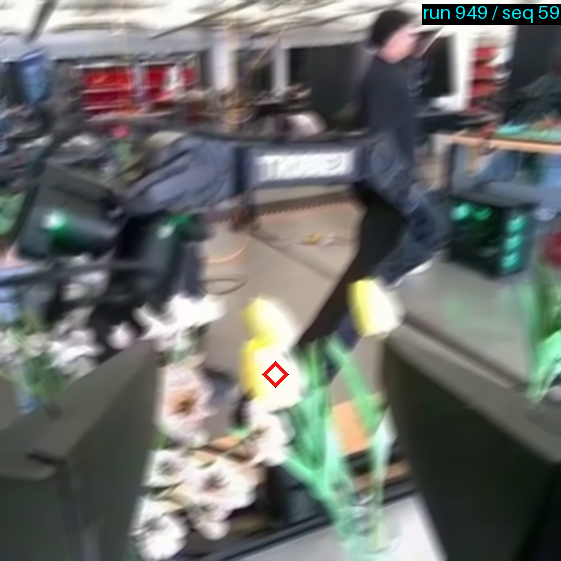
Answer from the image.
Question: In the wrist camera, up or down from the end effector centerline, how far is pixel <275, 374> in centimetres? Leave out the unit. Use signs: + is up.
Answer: -10.8

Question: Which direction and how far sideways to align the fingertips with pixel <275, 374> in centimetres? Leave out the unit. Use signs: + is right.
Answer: +2.5

